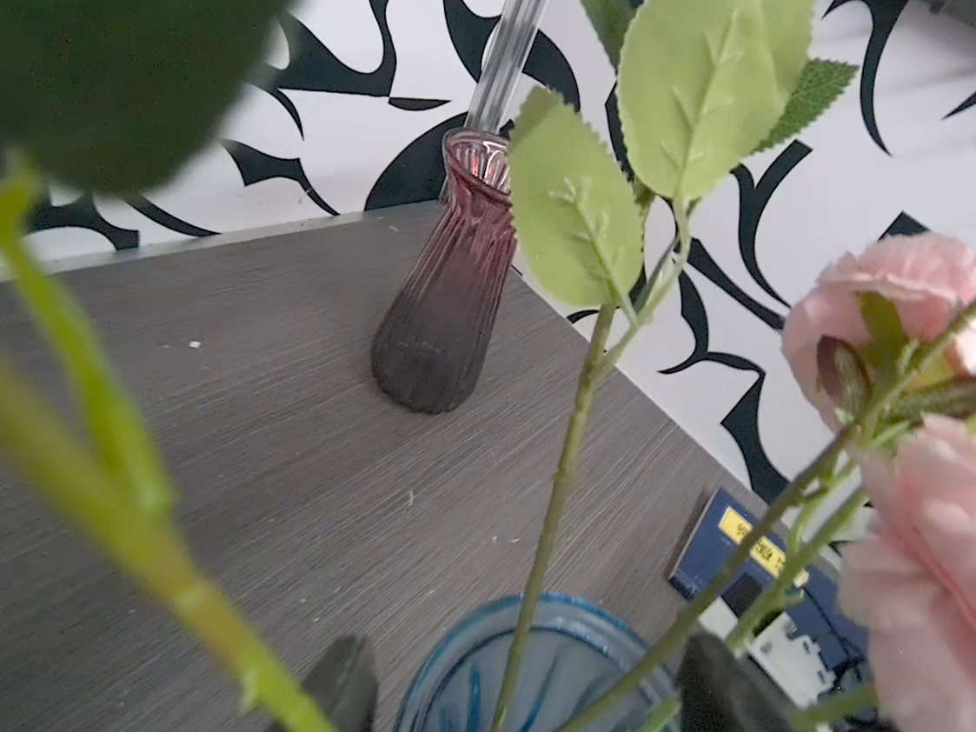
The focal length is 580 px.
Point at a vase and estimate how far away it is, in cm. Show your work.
Location: (440, 321)
Edge pixels: (417, 260), (503, 289)
Apparent size = √((503 − 417)² + (289 − 260)²) = 91 px
Physical size ≈ 7.3 cm
Depth = focal length × physical size ÷ apparent size = 580 × 7.3 ÷ 91 = 46.5 cm
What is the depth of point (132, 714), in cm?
29.9
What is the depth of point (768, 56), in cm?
15.7
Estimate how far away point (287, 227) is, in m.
0.661
